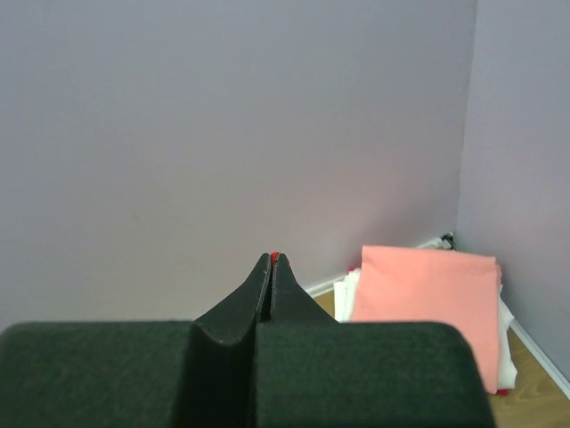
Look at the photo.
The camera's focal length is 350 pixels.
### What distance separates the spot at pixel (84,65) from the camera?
Approximately 38.2 cm.

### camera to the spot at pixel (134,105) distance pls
Somewhere near 42.3 cm.

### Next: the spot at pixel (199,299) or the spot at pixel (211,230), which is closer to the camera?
The spot at pixel (211,230), by the look of it.

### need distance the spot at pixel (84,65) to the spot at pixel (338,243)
~49.3 cm

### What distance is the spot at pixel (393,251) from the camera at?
About 64.1 cm from the camera.

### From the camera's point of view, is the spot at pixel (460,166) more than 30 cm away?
yes

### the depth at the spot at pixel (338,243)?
Around 68.1 cm.

